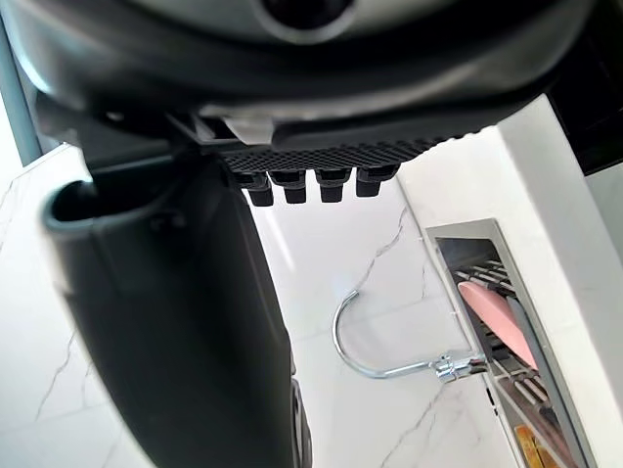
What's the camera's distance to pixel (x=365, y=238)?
The camera is 0.778 m from pixel (x=365, y=238).
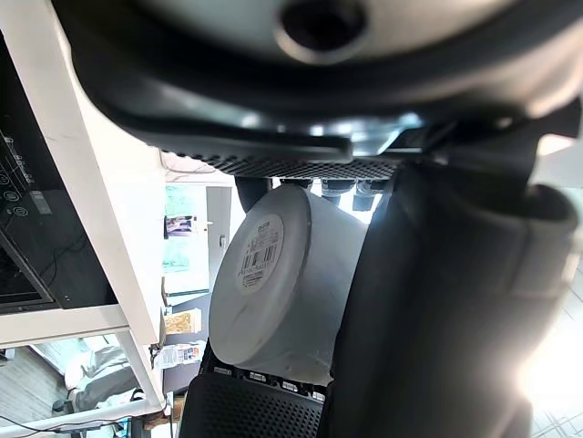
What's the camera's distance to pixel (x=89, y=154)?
The camera is 0.288 m from pixel (x=89, y=154).
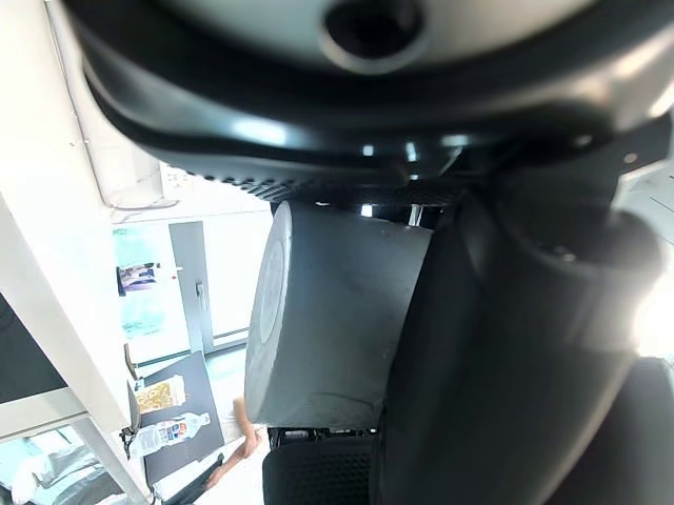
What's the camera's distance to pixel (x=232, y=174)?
The camera is 0.065 m from pixel (x=232, y=174).
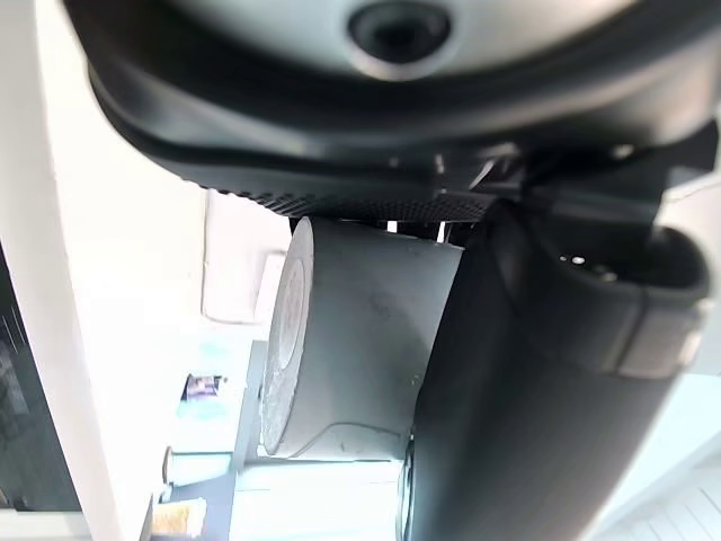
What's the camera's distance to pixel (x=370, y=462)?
The camera is 0.078 m from pixel (x=370, y=462).
